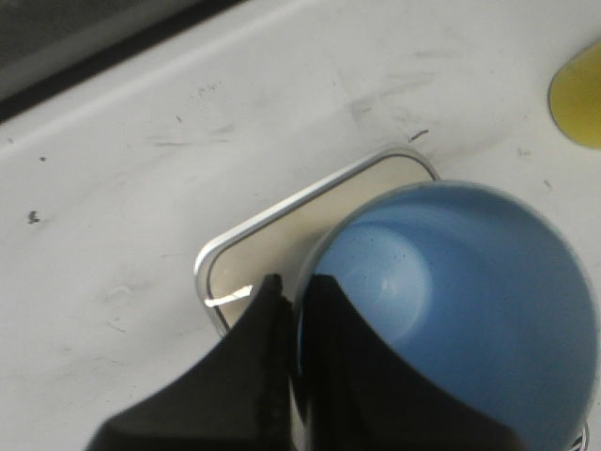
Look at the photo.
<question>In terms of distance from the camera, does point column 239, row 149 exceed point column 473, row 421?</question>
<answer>yes</answer>
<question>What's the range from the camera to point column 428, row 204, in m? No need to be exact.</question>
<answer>about 0.17m</answer>
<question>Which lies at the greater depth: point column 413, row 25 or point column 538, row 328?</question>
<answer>point column 413, row 25</answer>
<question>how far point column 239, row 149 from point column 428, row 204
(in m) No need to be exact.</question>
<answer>about 0.14m</answer>
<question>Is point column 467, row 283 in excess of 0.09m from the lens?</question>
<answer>yes</answer>
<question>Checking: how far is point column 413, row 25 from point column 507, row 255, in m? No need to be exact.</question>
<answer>about 0.19m</answer>
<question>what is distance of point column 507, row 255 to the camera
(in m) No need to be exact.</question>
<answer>about 0.17m</answer>
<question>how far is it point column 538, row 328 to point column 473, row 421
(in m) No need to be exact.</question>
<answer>about 0.11m</answer>
